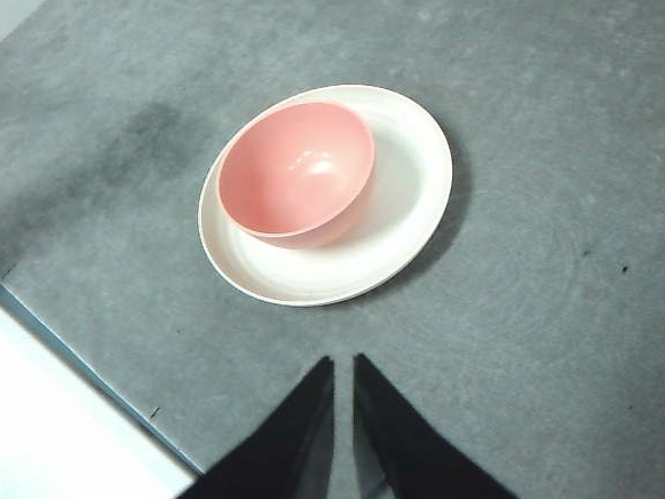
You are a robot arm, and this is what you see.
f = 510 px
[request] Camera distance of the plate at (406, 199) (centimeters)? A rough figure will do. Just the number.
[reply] 38
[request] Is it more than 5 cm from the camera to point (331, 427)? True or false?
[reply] true
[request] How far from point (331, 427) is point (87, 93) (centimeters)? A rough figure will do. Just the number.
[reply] 58
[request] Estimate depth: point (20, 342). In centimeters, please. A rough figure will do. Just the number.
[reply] 43
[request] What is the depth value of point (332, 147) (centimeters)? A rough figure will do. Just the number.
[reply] 40
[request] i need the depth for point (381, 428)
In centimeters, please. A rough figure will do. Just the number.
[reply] 9
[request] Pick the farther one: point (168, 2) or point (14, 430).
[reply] point (168, 2)
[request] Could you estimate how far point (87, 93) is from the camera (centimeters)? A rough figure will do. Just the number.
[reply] 58
